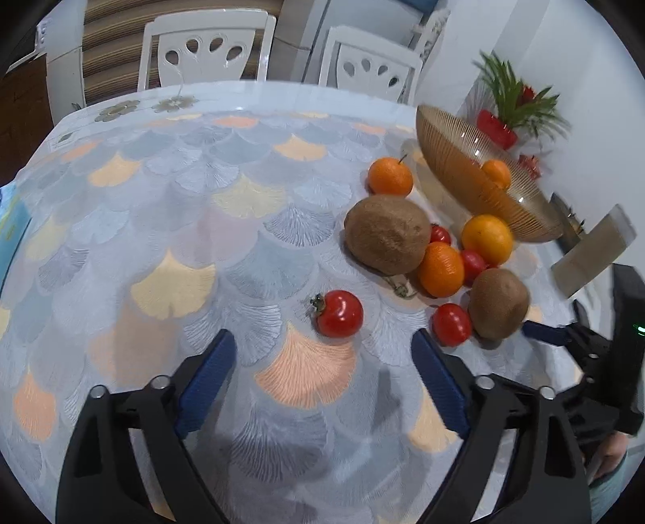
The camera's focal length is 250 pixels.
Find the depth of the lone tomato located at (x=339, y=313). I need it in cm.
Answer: I'd say 13 cm.
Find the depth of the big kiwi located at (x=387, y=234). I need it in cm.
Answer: I'd say 15 cm.
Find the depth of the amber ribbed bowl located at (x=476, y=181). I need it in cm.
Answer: I'd say 20 cm.
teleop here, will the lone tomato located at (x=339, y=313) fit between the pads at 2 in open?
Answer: Yes.
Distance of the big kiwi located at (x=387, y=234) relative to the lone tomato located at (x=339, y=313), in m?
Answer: Around 0.06 m.
